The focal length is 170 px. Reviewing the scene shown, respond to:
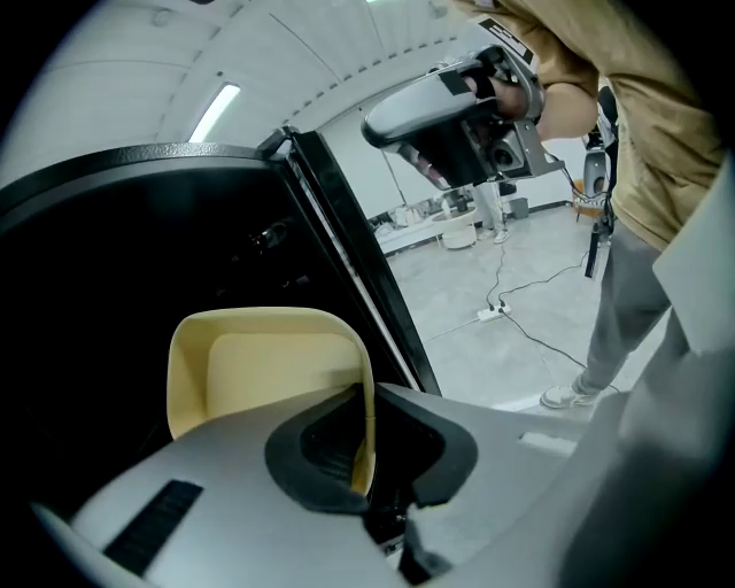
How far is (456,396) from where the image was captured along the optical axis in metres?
0.73

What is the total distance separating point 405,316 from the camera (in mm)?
314

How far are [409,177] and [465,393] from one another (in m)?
2.90

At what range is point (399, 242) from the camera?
2.84m

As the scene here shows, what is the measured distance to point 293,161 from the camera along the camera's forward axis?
0.656ft

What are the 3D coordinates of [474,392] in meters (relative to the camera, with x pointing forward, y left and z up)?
(0.696, -0.529, -0.475)

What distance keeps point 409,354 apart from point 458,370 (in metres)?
0.71

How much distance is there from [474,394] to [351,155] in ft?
10.84

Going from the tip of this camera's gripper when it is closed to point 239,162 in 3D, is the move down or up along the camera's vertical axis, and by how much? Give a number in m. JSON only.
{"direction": "up", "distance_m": 0.194}

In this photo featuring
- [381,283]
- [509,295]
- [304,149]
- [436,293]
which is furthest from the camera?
[436,293]

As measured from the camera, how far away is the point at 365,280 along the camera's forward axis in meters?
0.28

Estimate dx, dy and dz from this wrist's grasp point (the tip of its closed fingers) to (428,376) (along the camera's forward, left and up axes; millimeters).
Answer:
(275, -145, -145)

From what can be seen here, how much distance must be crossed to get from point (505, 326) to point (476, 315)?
8.96 inches

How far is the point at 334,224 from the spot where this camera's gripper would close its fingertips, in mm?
210

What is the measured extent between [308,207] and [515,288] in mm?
1454

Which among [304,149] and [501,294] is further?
[501,294]

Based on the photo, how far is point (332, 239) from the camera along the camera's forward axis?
249 millimetres

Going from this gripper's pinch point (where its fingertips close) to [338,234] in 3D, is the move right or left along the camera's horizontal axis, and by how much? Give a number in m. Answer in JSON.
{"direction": "left", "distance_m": 0.049}

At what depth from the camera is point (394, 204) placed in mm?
2719

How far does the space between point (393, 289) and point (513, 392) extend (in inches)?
32.66

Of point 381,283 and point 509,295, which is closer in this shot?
point 381,283

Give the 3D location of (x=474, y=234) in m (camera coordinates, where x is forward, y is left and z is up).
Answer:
(1.864, -1.338, 0.732)

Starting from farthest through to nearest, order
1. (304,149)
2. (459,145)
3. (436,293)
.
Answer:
(436,293) → (304,149) → (459,145)

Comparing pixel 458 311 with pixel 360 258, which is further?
pixel 458 311

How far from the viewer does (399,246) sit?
113.26 inches

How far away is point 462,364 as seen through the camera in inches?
33.63

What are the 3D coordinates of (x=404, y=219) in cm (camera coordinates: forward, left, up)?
(265.1, -63.5, 121.0)
